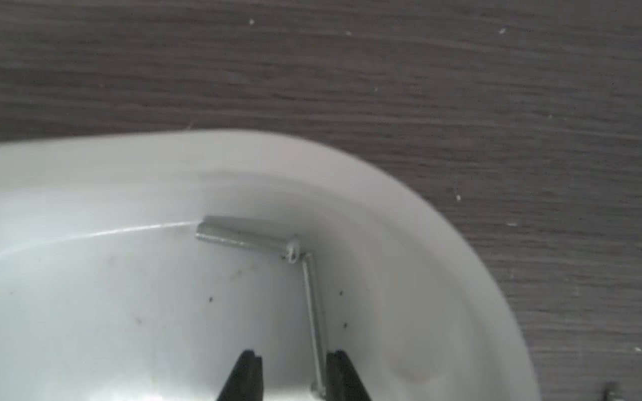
I'd like the distance from the camera to the spot at pixel (307, 23).
Seen from the camera, the spot at pixel (307, 23) lies at a depth of 0.109 m.

I'd like the distance from the camera to the spot at pixel (381, 47).
Seen from the camera, the spot at pixel (381, 47) lies at a depth of 0.113 m.

I'd like the distance from the camera to the spot at pixel (187, 228).
Seen from the camera, the spot at pixel (187, 228) lies at a depth of 0.106 m.

I'd like the distance from the camera to the spot at pixel (367, 315).
Seen from the camera, the spot at pixel (367, 315) lies at a depth of 0.114 m.

I'd like the distance from the camera to the spot at pixel (593, 317).
Seen from the camera, the spot at pixel (593, 317) lies at a depth of 0.129 m.

I'd like the distance from the camera to the spot at pixel (303, 29).
Seen from the camera, the spot at pixel (303, 29) lies at a depth of 0.109 m.

